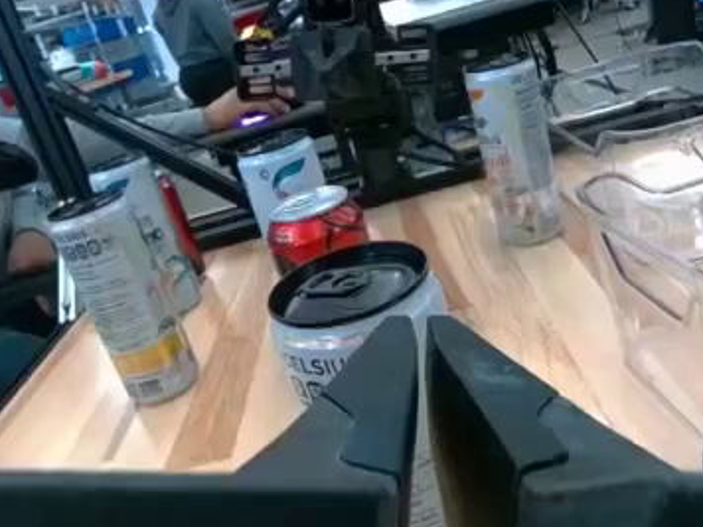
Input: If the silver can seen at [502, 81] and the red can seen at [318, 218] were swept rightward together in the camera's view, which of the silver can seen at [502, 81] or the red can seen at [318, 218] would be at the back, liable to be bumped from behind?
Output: the red can
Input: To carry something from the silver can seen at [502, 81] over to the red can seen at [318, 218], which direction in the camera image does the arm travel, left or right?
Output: left
